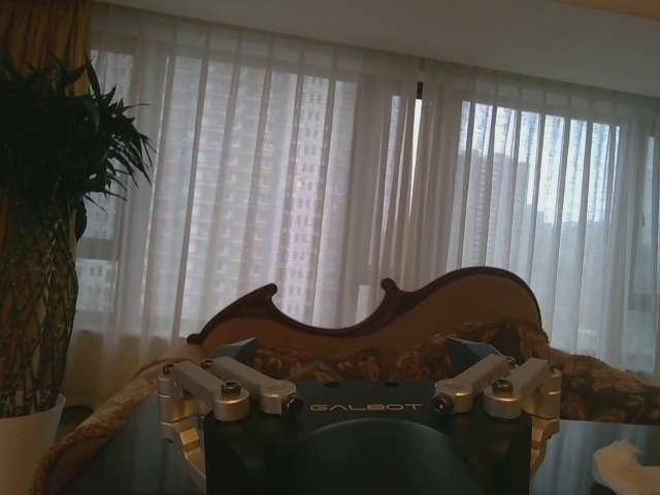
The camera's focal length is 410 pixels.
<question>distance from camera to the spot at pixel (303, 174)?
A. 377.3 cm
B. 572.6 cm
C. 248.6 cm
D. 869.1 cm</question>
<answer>C. 248.6 cm</answer>
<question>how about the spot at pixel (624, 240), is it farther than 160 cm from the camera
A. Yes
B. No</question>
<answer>A. Yes</answer>
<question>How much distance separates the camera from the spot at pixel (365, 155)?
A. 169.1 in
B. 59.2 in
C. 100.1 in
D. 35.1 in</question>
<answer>C. 100.1 in</answer>
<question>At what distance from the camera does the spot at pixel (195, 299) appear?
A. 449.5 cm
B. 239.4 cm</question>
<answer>B. 239.4 cm</answer>
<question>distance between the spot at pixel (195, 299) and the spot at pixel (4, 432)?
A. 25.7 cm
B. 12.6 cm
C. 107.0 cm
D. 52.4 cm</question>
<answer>C. 107.0 cm</answer>
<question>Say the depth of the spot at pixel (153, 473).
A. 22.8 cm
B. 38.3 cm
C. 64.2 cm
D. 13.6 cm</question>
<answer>B. 38.3 cm</answer>
